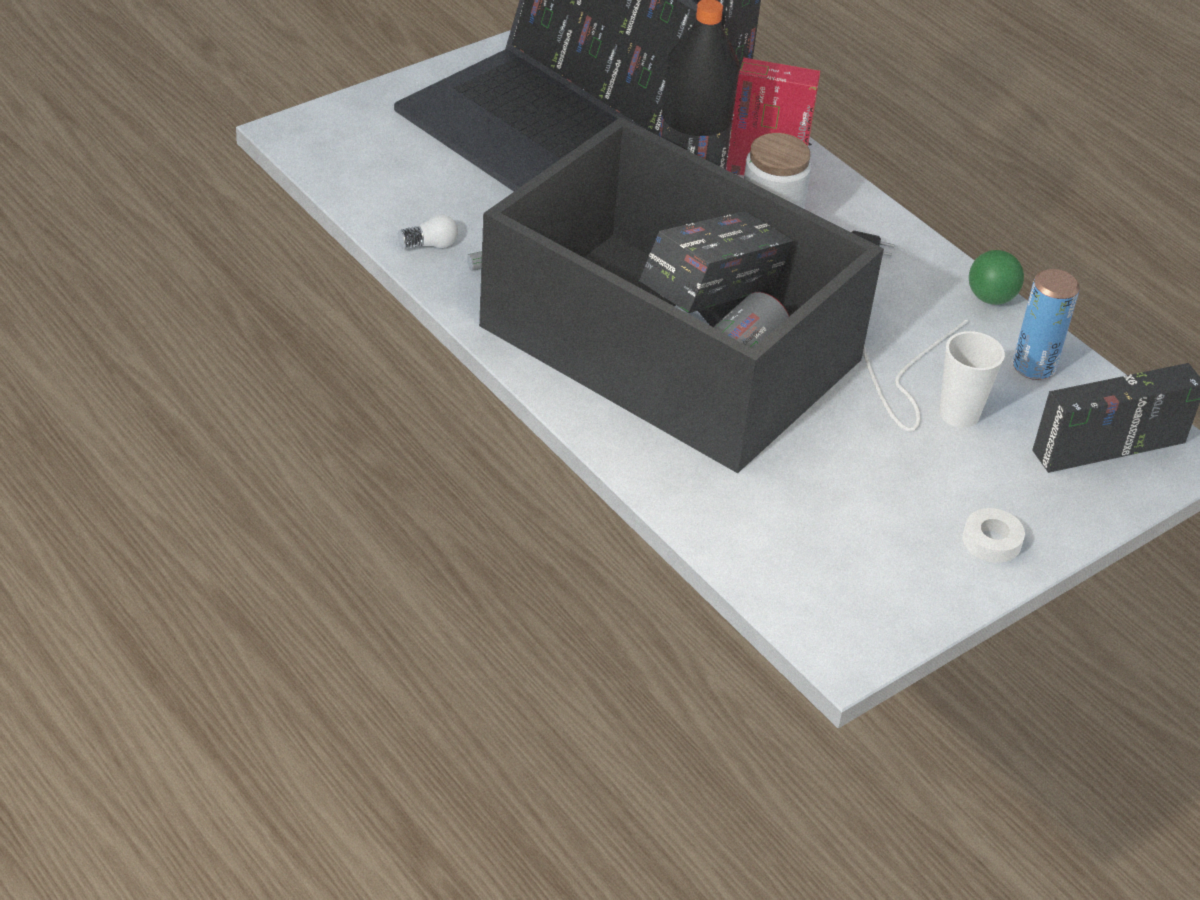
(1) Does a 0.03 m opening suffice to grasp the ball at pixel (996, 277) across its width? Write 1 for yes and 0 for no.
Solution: 0
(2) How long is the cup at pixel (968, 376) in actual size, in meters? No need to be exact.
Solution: 0.1 m or so.
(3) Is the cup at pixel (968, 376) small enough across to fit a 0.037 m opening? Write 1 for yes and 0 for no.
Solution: 0
